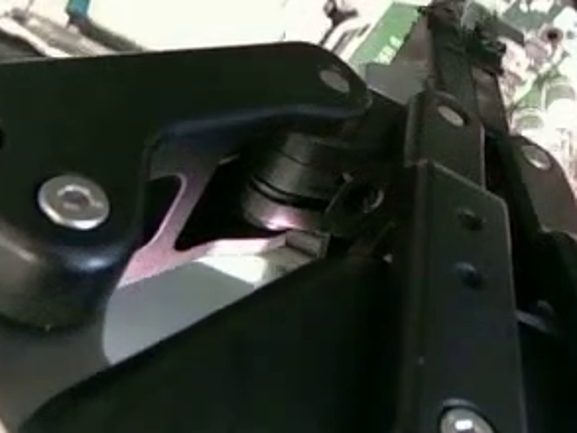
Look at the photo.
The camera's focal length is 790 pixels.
Estimate depth: the spot at pixel (306, 414).
A) 70mm
B) 23mm
C) 40mm
A)

Give the 3D distance separating the spot at pixel (38, 52) and the spot at pixel (377, 77).
A) 108mm
B) 58mm
A)

In terms of distance from the camera, by what margin does the spot at pixel (38, 52) exceed the spot at pixel (327, 63)?
A) 157mm
B) 89mm
B)

How far is the spot at pixel (416, 172) from me, looking through this camera?
A) 96mm
B) 22mm
C) 46mm
D) 197mm
A)

Estimate the distance between the camera and the spot at pixel (377, 77).
A) 88mm
B) 134mm
B)

